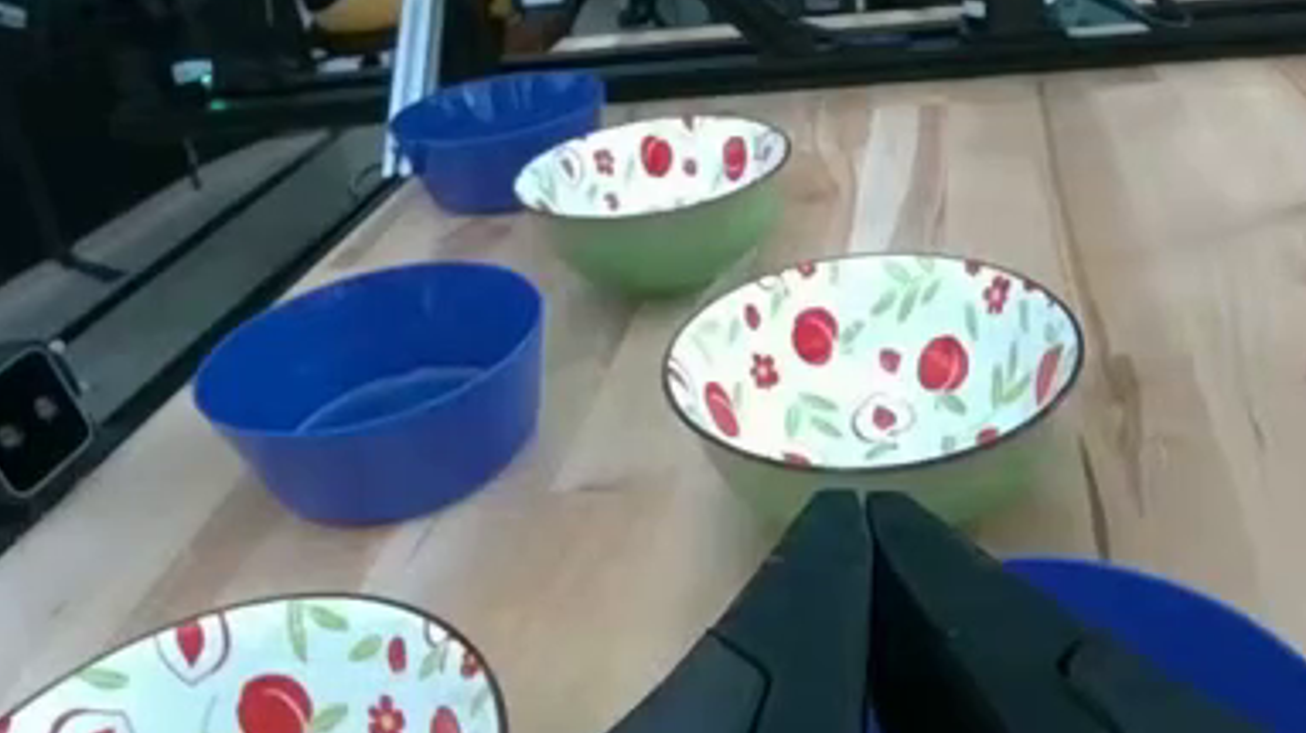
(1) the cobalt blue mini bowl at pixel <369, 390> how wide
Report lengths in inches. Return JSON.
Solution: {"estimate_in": 3.9}
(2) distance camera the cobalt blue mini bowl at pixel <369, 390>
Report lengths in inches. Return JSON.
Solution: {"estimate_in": 17.1}
